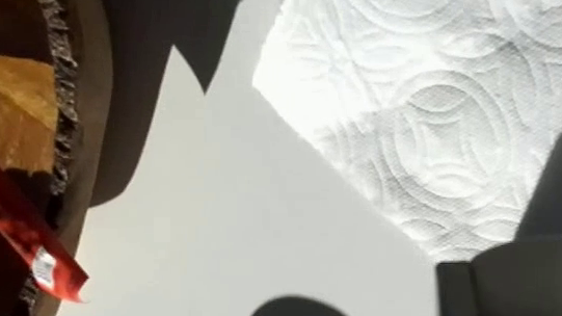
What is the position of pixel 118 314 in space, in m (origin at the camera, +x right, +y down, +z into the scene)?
(-0.091, 0.090, 0.448)

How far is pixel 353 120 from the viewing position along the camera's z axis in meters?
0.322

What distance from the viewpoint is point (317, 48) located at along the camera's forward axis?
315 millimetres

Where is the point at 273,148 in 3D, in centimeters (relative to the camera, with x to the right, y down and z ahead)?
(-0.2, -0.4, 35.3)

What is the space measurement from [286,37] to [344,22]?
0.093 feet

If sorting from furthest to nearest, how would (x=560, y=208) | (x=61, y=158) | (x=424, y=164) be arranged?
(x=61, y=158), (x=424, y=164), (x=560, y=208)

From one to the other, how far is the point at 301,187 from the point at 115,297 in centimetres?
15.5

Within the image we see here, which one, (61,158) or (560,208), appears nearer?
(560,208)

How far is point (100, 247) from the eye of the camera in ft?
1.451

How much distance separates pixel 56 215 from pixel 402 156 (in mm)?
163

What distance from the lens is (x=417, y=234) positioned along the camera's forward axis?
0.316 metres

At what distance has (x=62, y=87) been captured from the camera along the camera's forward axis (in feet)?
1.097

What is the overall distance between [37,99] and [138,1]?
0.256 ft

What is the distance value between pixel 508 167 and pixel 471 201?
0.072 ft

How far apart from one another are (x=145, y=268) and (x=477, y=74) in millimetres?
222

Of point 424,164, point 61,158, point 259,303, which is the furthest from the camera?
point 259,303

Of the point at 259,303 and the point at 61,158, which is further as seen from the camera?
the point at 259,303

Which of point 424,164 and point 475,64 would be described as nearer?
point 475,64

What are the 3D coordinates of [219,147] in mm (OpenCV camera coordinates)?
(-28, -5, 372)

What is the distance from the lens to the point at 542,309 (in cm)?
14.6

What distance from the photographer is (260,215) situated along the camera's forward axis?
368mm

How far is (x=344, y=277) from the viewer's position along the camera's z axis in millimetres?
347

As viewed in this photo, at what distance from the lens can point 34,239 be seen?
36.1 cm
